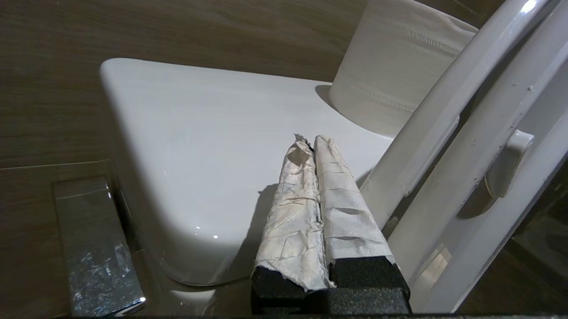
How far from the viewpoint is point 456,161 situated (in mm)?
101

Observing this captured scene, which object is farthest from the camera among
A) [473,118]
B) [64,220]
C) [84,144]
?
[84,144]

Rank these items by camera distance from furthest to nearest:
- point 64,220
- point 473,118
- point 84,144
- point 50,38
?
point 84,144
point 50,38
point 64,220
point 473,118

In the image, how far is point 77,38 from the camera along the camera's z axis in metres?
0.25

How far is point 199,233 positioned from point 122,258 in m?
0.05

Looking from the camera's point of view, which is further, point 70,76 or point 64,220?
point 70,76

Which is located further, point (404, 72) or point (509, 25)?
point (404, 72)

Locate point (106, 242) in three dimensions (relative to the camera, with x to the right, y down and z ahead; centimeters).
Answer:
(-8.4, 3.7, 13.7)

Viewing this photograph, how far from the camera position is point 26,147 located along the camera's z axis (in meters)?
0.29

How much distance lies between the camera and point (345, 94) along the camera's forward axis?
0.831 ft

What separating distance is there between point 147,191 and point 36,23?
0.733ft

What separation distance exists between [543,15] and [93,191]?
0.697 feet

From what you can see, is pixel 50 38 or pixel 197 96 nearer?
pixel 197 96

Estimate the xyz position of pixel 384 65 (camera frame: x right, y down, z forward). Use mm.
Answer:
(80, -79, 229)

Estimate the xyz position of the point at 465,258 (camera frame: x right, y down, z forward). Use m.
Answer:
(0.081, 0.042, 0.129)

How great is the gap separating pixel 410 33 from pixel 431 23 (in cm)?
1.4

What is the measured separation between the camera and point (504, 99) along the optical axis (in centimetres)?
9.6

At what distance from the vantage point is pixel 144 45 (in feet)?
0.94

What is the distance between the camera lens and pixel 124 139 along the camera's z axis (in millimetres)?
141

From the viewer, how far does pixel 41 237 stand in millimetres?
360

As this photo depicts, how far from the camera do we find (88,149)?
32.2cm

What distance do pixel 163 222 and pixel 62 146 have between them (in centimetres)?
27.5
